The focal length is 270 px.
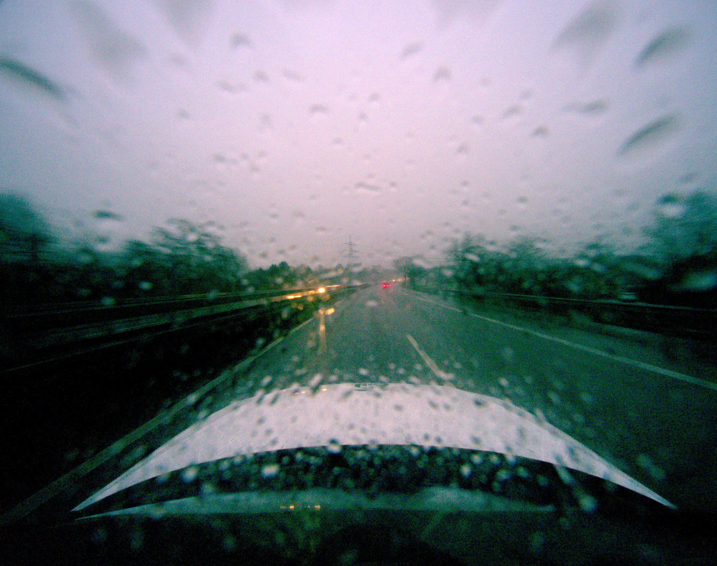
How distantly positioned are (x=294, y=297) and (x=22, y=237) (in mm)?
17365

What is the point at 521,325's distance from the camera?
9264 millimetres

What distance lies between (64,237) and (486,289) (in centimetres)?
3699

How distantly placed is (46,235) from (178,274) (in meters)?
12.6

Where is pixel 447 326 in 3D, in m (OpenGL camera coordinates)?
(2.86, -1.52, -9.16)

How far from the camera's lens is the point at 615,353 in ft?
18.5

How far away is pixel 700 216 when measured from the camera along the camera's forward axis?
35.6ft

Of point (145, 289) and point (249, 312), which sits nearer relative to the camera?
point (249, 312)

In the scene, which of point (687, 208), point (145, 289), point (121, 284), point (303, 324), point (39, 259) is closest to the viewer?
point (303, 324)

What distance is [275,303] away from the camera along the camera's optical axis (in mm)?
11690

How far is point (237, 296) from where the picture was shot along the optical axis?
7.78 metres

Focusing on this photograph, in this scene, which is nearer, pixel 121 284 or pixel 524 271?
pixel 121 284

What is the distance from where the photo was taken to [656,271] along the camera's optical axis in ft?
36.6

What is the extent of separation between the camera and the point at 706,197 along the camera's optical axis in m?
10.4

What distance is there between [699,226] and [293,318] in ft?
53.9

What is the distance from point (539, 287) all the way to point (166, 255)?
3509 centimetres

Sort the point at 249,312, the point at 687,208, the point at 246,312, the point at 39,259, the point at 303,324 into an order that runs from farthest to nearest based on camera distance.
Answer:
the point at 39,259, the point at 687,208, the point at 303,324, the point at 249,312, the point at 246,312

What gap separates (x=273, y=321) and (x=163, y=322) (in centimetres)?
567

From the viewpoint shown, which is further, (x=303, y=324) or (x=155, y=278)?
(x=155, y=278)

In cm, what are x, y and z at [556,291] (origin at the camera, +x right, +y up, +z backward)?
(1356, -69, -1884)

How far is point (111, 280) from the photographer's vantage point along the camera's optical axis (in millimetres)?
22099

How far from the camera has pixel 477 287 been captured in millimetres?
31120

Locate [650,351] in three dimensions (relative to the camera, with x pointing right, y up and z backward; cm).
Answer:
(609, -148, -570)
